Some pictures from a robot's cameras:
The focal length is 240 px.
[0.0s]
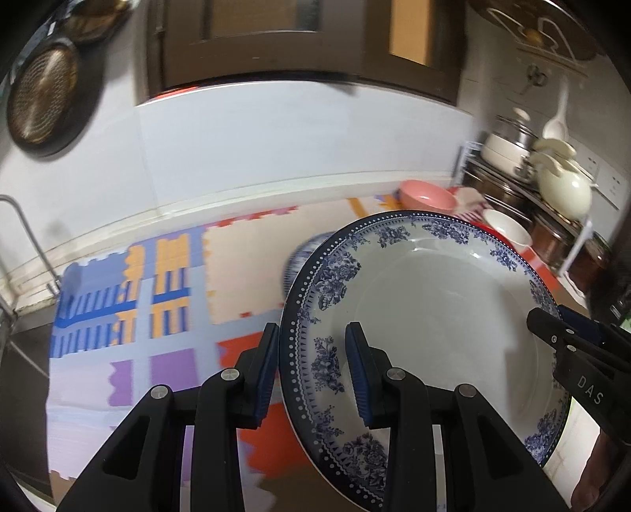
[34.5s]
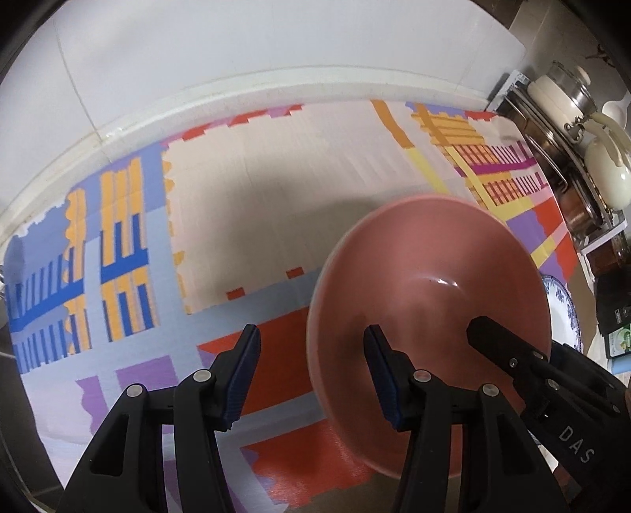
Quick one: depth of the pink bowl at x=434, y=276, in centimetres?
~14.1 cm
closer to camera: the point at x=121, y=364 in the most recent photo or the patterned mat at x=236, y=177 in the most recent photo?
the point at x=121, y=364 in the most recent photo
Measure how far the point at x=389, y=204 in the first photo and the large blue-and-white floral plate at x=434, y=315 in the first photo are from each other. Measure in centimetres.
~38.8 cm
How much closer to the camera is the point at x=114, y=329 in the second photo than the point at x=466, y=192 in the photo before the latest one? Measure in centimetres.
37.8 cm
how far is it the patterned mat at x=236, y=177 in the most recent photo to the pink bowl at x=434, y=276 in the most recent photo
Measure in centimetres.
~19.2 cm
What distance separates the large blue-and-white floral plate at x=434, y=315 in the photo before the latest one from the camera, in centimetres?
~14.4 cm
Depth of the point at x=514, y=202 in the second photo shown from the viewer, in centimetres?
~27.9 cm
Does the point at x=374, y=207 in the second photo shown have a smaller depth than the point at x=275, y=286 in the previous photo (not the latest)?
yes
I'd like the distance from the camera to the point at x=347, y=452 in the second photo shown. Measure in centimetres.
~14.8 cm
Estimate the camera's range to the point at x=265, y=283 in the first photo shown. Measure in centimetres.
~31.6 cm
